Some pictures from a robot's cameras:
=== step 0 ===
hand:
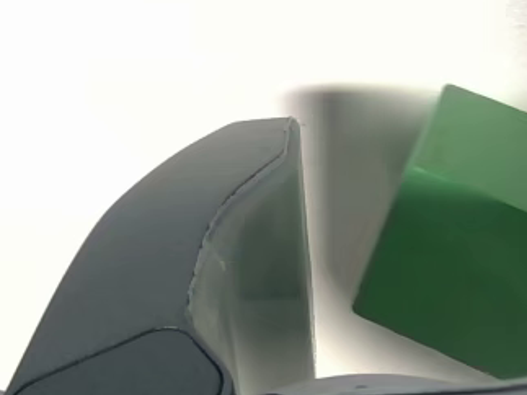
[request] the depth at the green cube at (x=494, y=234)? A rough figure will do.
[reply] The depth is 11 centimetres.
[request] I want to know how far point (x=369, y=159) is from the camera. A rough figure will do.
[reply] Roughly 16 centimetres.
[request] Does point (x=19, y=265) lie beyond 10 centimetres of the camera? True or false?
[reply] true
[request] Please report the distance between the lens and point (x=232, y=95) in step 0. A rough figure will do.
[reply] That's 17 centimetres.
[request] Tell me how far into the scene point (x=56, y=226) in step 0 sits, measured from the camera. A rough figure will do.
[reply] Roughly 23 centimetres.
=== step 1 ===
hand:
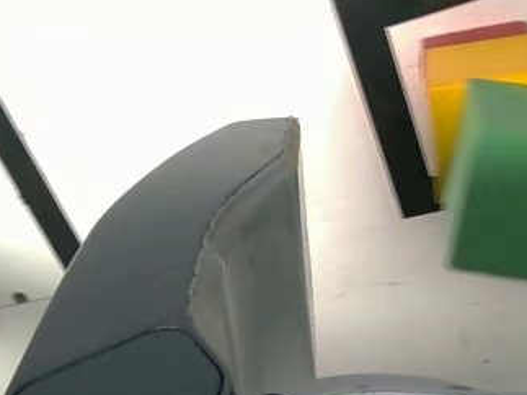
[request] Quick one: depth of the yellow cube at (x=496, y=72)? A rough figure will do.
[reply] Close to 18 centimetres.
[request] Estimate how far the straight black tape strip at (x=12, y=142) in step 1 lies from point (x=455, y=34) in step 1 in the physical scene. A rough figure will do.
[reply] The distance is about 22 centimetres.
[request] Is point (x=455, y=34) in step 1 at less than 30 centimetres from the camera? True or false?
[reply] true
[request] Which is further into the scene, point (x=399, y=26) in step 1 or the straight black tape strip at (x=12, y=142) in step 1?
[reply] The straight black tape strip at (x=12, y=142) in step 1 is deeper.
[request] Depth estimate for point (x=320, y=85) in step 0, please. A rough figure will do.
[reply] Somewhere near 16 centimetres.
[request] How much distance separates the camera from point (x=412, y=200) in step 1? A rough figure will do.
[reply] 29 centimetres or so.
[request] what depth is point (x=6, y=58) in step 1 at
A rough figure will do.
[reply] Its depth is about 31 centimetres.
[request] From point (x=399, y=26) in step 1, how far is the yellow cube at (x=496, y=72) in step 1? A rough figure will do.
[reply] roughly 8 centimetres
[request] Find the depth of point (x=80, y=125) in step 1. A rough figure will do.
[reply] Around 31 centimetres.
